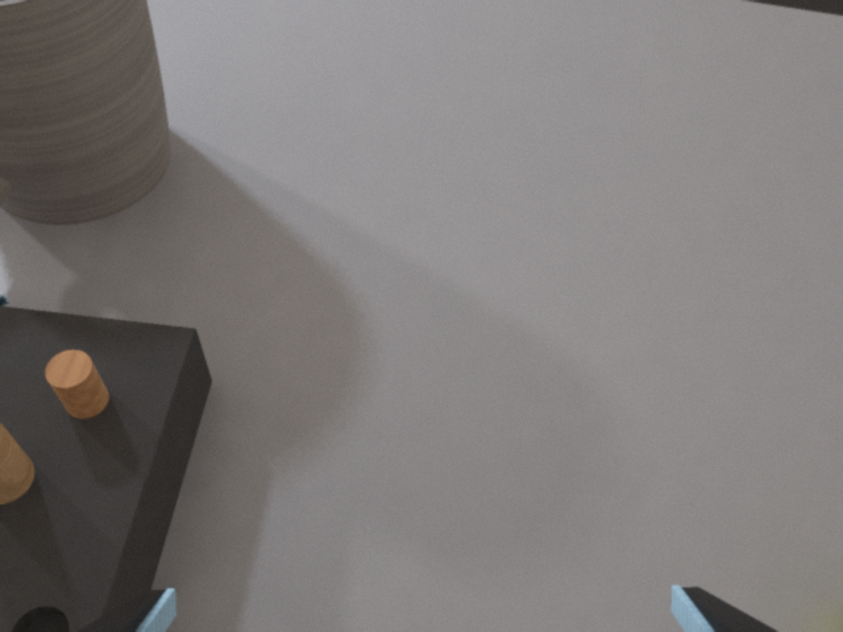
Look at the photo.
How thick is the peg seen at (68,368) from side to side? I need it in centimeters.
1.3
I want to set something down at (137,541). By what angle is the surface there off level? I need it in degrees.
90
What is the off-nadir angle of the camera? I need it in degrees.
35
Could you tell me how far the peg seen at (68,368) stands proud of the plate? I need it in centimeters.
1.9
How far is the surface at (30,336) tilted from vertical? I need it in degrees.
90
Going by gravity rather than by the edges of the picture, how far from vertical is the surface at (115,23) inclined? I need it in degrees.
1
